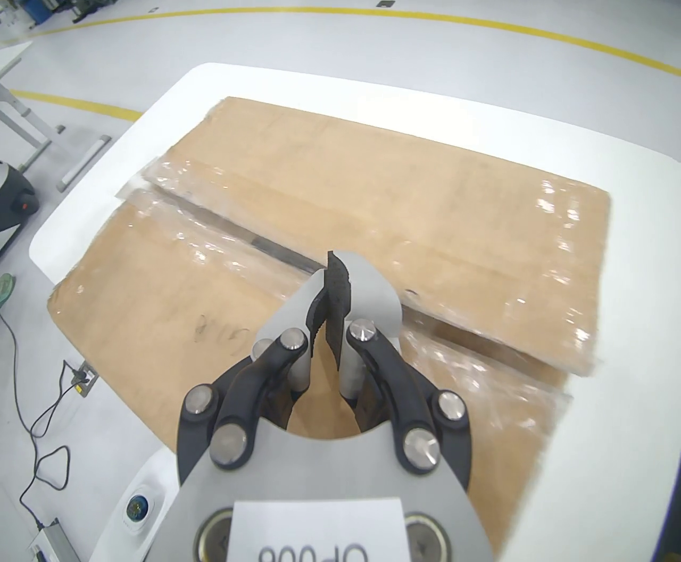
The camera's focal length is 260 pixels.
> At what distance from the camera does the spot at pixel (532, 48) appear? [m] A rough figure will do. Answer in JSON.
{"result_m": 1.3}
> farther from camera: the spot at pixel (102, 123) than the spot at pixel (435, 265)? Answer in JSON.
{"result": true}
> Measure the straight-line distance from the spot at pixel (102, 123) to the spot at pixel (135, 224). [m] A rough figure will do. Answer in JSON.
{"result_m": 2.4}
> If you measured straight from the spot at pixel (580, 26) to the spot at pixel (435, 265) with a ruler, what would you get? [m] A rough figure will do. Answer in JSON.
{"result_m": 2.4}
> What is the depth value of the spot at pixel (580, 26)? [m] A rough figure will do. Answer in JSON.
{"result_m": 1.3}
> Next, the distance between the spot at pixel (532, 48) and the spot at pixel (341, 52). [m] A rough figure will do. Answer in JSON.
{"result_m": 1.1}
> Estimate the distance from the camera to the spot at pixel (135, 224). [m] A rough figure will do. Answer in JSON.
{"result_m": 0.2}
> How far back from the lens is the spot at pixel (341, 52)? [m] A rough figure will do. Answer in JSON.
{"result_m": 1.5}
